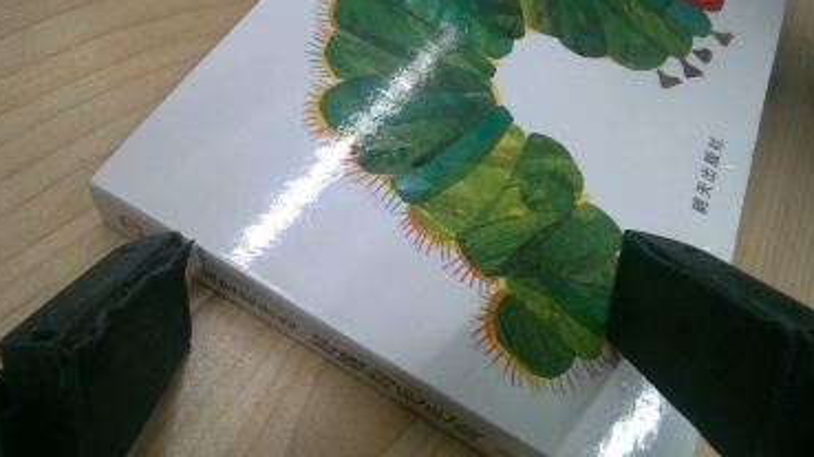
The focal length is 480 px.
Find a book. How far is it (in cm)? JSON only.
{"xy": [404, 155], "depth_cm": 10.1}
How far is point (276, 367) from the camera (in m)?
0.10
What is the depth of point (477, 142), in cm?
10.7
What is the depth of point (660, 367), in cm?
8.1
